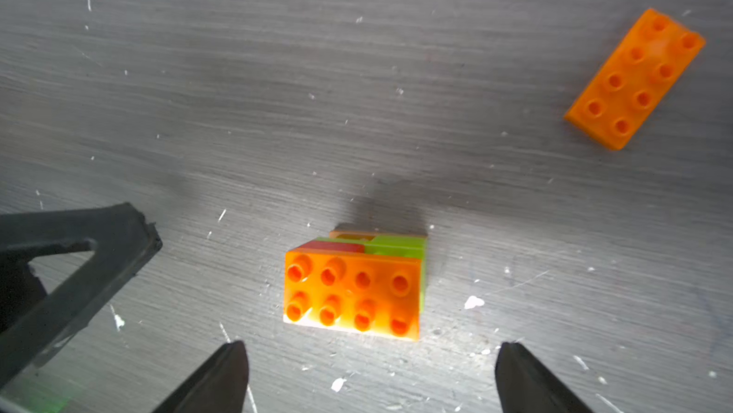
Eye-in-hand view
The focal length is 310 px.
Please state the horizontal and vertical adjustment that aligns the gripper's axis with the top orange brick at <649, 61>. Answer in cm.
13.4cm right, then 6.6cm up
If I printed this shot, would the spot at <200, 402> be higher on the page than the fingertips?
no
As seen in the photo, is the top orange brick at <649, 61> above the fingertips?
yes
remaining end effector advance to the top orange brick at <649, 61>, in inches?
4.1in
